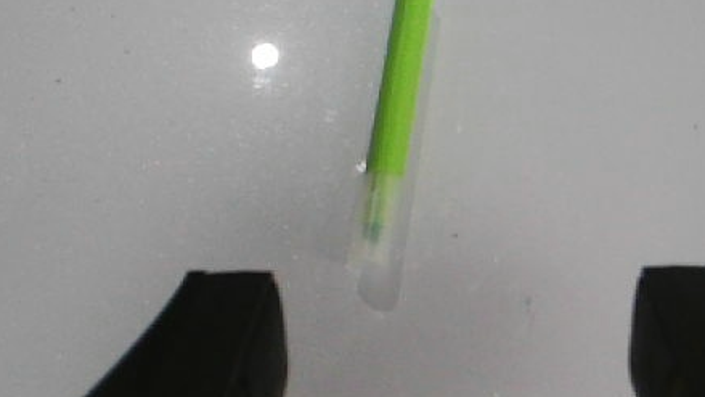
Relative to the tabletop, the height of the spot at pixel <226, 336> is 20.4 cm.
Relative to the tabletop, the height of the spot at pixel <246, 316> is 20.1 cm.
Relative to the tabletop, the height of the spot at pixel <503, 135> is 0.0 cm.
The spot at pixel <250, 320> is 20.1 cm above the tabletop.
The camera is 30.1 cm above the tabletop.
